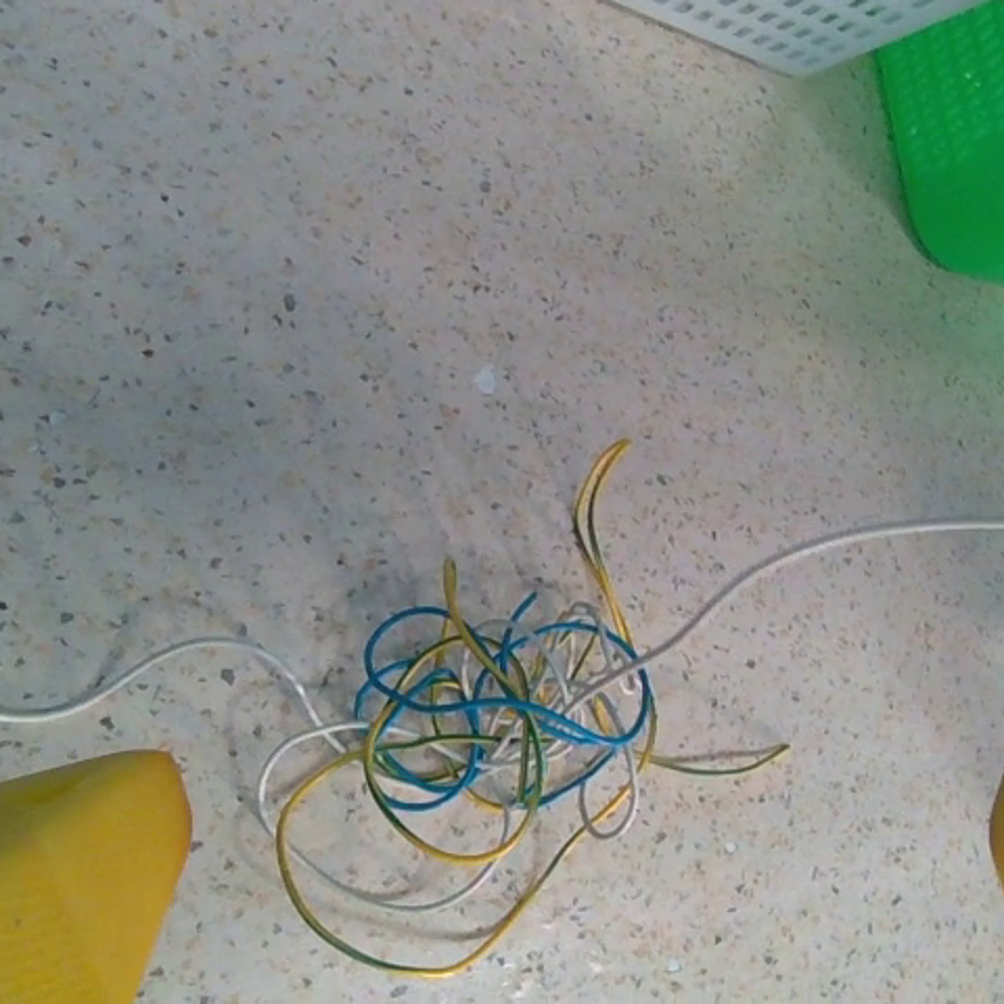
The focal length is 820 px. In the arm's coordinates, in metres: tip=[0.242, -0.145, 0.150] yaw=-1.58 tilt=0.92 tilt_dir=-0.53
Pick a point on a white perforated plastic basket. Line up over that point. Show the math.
White perforated plastic basket: pixel (791, 36)
Spot straight below the gripper: (285, 763)
Error right in the picture ≈ 0.165 m
Error up in the picture ≈ 0.292 m
Picture right, in the arm's axes = (cos(yaw), sin(yaw)) = (cos(-1.58), sin(-1.58)) = (-0.009, -1.000)
Picture up, in the arm's axes = (-sin(yaw), cos(yaw)) = (1.000, -0.009)
Move = error right × picture right + error up × picture up = 0.165 × (-0.009, -1.000) + 0.292 × (1.000, -0.009) = (0.291, -0.168) m
Goal = tip + move = (0.242, -0.145) + (0.291, -0.168) = (0.533, -0.313) m
Distance to move = √(0.291² + (-0.168)²) = 0.336 m
Lined up already (within 0.02 m)? 0.336 ≥ 0.02, so no
